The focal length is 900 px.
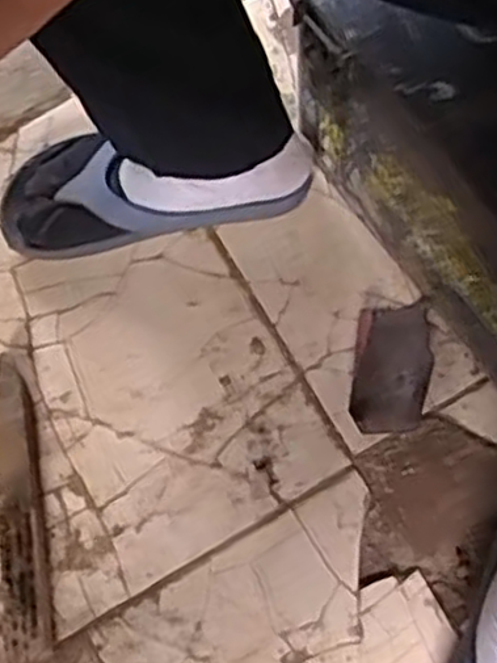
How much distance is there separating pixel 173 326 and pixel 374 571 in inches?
9.75

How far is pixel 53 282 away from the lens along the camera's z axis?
2.450 feet

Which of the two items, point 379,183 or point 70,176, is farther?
point 70,176

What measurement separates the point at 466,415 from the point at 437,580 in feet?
0.419

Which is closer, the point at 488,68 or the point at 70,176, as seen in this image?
the point at 488,68

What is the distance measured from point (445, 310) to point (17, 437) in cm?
33.8

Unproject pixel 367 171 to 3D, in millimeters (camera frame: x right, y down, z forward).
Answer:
(86, -114, 642)

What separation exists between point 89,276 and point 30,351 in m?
0.077

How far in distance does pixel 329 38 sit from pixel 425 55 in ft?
0.190

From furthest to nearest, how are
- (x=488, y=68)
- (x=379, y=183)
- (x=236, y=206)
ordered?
(x=236, y=206) → (x=379, y=183) → (x=488, y=68)

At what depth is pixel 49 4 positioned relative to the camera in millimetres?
371

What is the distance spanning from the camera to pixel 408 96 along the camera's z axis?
52.7 centimetres

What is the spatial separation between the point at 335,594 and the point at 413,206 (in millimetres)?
290

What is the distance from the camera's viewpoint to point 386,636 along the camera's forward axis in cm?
65.5

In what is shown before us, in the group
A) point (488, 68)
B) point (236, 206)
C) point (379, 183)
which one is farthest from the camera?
point (236, 206)

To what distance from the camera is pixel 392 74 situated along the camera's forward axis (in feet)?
1.732

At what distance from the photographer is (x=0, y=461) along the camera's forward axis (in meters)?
0.680

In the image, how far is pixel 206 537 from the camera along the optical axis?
2.227 feet

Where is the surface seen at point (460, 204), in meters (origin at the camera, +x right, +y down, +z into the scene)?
(0.129, -0.077, 0.542)

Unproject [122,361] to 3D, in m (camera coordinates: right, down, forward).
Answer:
(-0.099, 0.024, 0.720)

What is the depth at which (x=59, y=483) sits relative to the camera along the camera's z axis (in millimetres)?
697

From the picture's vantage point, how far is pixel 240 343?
71.7 cm
